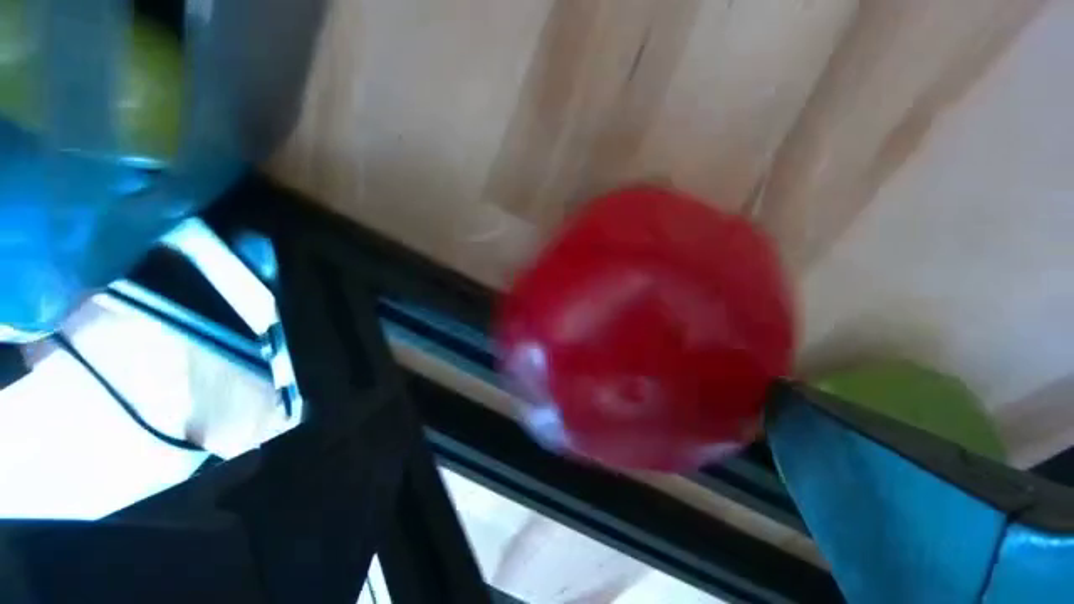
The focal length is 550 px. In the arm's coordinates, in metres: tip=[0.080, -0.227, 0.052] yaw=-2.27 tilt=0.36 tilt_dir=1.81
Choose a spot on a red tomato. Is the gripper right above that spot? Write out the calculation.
Red tomato: at (646, 328)
Where the gripper would land: (599, 365)
Offset right in the picture ≈ 0.010 m
Offset up in the picture ≈ 0.007 m
Picture right, in the arm's axes = (cos(yaw), sin(yaw)) = (cos(-2.27), sin(-2.27)) = (-0.644, -0.765)
Picture up, in the arm's axes = (-sin(yaw), cos(yaw)) = (0.765, -0.644)
Move = offset right · picture right + offset up · picture up = 0.010 · (-0.644, -0.765) + 0.007 · (0.765, -0.644) = (-0.001, -0.012) m
Goal = tip + move = (0.080, -0.227) + (-0.001, -0.012) = (0.079, -0.239) m
Length of the move = √((-0.001)² + (-0.012)²) = 0.012 m
Lined up (within 0.02 m)? 0.012 < 0.02, so yes
